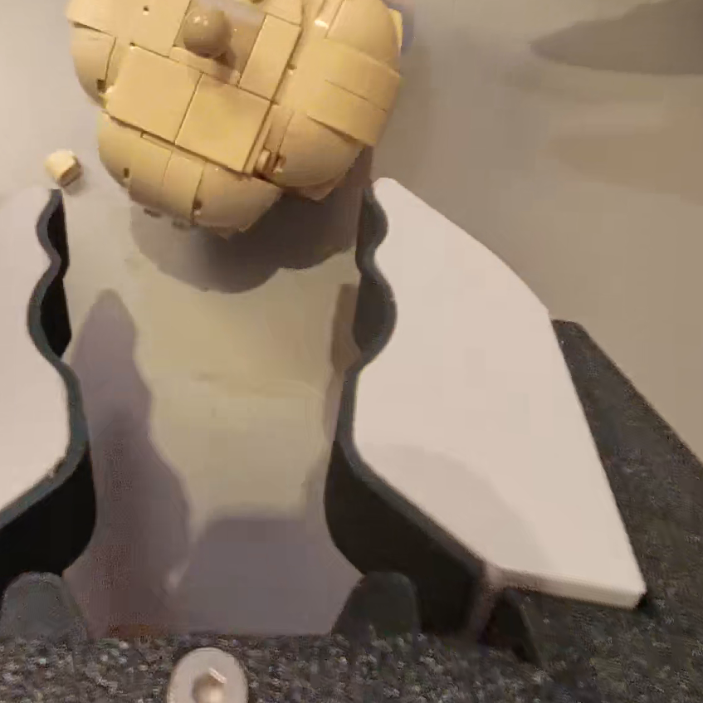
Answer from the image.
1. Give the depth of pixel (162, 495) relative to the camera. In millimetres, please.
184
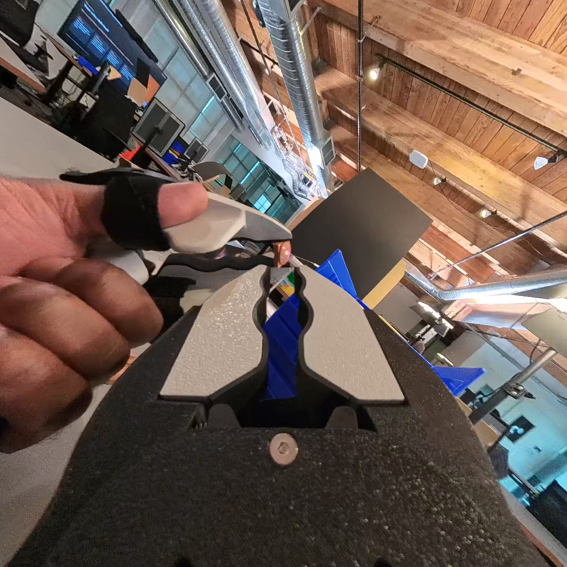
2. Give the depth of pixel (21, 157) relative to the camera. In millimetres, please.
375
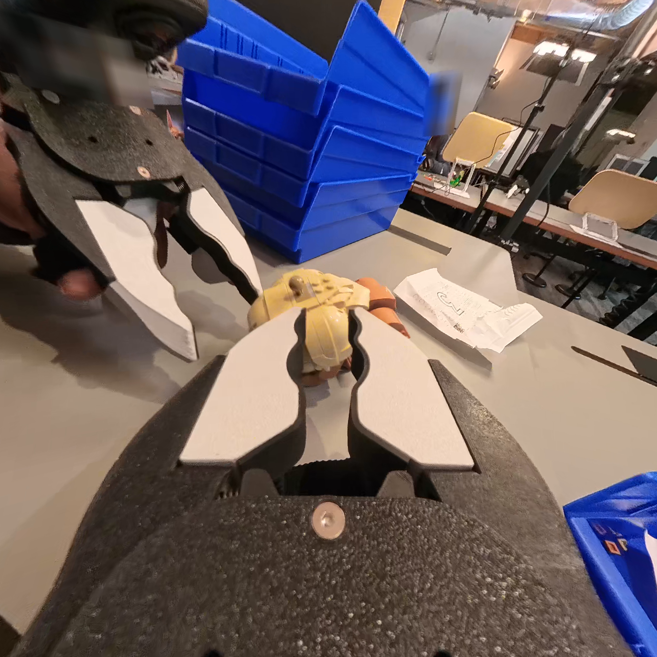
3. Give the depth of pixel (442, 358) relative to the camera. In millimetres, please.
281
